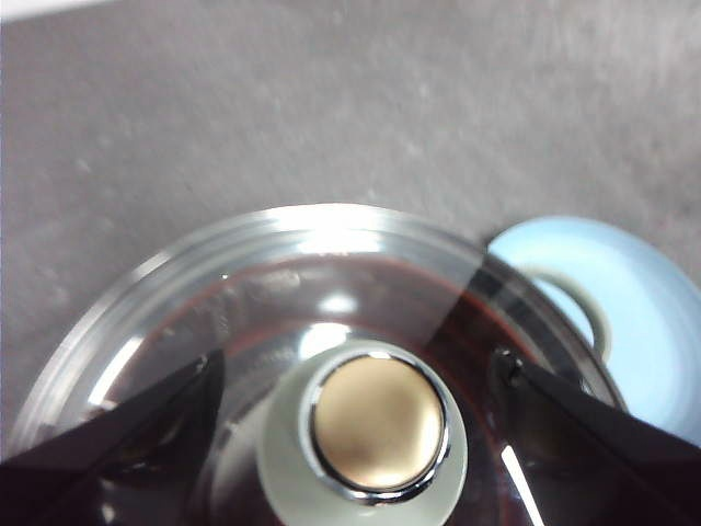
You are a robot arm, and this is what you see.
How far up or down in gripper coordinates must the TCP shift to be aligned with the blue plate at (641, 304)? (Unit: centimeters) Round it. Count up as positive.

-11

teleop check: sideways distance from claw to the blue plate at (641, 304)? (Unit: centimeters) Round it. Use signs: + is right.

24

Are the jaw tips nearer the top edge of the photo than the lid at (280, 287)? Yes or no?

no

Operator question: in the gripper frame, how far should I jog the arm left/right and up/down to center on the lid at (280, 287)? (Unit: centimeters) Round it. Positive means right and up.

(-4, -4)

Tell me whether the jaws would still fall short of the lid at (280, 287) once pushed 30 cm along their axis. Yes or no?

no

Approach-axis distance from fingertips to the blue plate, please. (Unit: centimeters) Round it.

27

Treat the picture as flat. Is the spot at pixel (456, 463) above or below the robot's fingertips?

below

